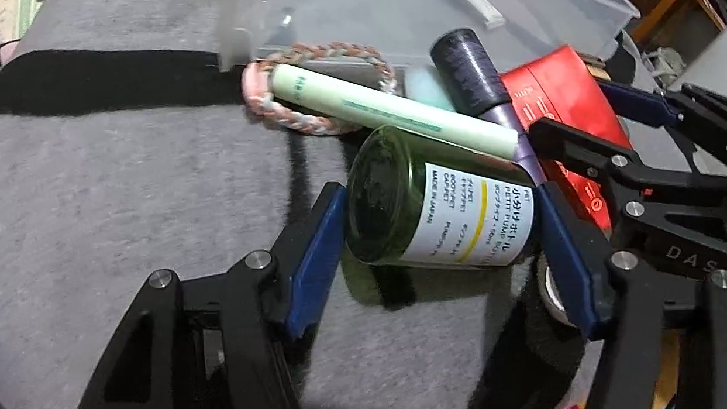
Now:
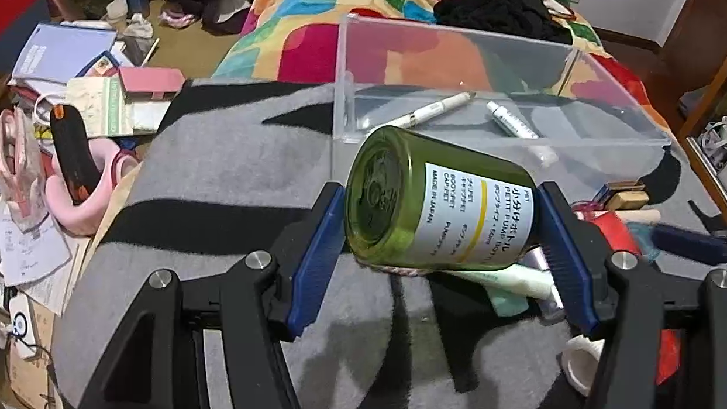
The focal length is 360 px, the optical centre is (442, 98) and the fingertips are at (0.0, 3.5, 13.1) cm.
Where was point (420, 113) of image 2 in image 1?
out of view
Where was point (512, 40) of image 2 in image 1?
out of view
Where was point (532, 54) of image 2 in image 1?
out of view
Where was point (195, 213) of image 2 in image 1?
[61, 66]
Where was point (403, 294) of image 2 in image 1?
[306, 161]
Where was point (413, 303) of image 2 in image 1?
[319, 174]
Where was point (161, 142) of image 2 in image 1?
[47, 1]
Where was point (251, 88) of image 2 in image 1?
out of view
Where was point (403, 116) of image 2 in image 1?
out of view
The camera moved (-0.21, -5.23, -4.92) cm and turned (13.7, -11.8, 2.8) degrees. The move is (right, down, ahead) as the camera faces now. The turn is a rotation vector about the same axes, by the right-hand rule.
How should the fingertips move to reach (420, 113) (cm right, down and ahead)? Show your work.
Match in image 1: out of view, so can't triangulate
Depth by eye ≈ 31.0 cm
Right of the camera = (x - centre x) · depth / focal length = (420 - 442) · 31.0 / 360 = -1.9 cm
Down from the camera = (y - centre y) · depth / focal length = (113 - 98) · 31.0 / 360 = 1.3 cm
From the fingertips = (right, down, depth) - fingertips = (-1.9, 1.3, 31.0) - (0.0, 3.5, 13.1) = (-1.9, -2.2, 17.9) cm
If I closed now, would that point be between the fingertips? no
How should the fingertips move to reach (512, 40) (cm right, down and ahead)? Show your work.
Match in image 1: out of view, so can't triangulate
Depth by eye ≈ 34.5 cm
Right of the camera ≈ 6.8 cm
Down from the camera ≈ -5.7 cm
From the fingertips = (right, down, depth) - fingertips = (6.8, -5.7, 34.5) - (0.0, 3.5, 13.1) = (6.8, -9.2, 21.4) cm
If I closed now, would that point be between the fingertips? no
